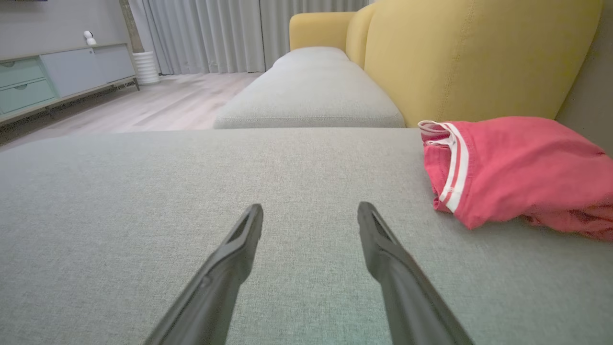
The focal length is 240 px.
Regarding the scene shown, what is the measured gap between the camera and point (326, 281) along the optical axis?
18.1 centimetres

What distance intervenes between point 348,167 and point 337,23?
2.764 metres

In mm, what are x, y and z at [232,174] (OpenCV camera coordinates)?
(-93, -21, 292)

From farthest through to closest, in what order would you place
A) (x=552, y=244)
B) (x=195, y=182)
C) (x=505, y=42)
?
(x=505, y=42)
(x=195, y=182)
(x=552, y=244)

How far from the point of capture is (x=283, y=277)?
184 mm

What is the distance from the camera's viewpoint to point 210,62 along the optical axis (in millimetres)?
3566

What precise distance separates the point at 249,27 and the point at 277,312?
403.9 cm

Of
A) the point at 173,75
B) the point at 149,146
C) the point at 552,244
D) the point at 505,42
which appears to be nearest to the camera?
the point at 552,244

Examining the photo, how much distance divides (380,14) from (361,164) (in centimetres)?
117.9

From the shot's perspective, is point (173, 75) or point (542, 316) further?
point (173, 75)

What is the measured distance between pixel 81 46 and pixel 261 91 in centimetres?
244.4

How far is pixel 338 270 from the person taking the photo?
189 mm

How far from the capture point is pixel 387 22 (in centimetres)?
98.9

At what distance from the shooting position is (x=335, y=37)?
2.507 meters

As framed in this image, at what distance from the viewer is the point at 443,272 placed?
0.186 m

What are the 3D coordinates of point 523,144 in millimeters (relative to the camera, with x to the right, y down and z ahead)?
(219, -48, 231)

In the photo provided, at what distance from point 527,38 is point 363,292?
0.617 m

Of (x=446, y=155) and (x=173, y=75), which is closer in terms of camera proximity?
(x=446, y=155)

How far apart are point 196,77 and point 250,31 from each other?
1.014m

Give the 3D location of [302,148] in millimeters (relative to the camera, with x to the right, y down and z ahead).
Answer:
(-6, -64, 352)

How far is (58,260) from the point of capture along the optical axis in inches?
7.80

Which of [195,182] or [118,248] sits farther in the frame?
[195,182]

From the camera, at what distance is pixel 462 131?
255 mm
